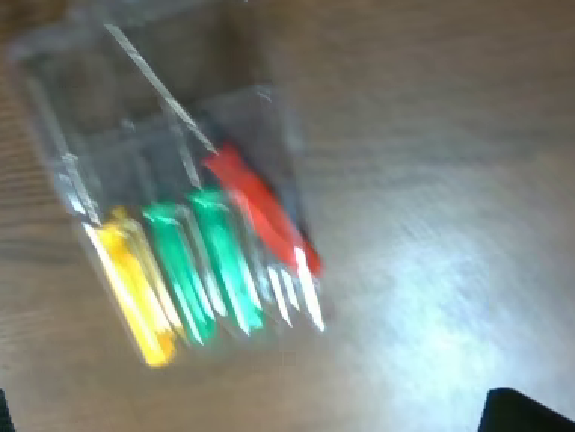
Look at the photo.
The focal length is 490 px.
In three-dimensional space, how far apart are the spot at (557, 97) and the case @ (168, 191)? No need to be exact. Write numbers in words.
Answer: thirteen centimetres
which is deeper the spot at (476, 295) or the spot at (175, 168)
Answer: the spot at (476, 295)
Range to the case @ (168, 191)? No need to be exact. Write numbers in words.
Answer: sixteen centimetres
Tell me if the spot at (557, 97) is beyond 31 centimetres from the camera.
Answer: no
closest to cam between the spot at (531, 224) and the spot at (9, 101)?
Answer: the spot at (9, 101)
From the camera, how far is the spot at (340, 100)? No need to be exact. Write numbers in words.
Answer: sixteen centimetres
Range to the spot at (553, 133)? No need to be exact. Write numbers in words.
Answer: seventeen centimetres
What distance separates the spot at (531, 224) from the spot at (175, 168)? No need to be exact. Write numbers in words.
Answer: thirteen centimetres
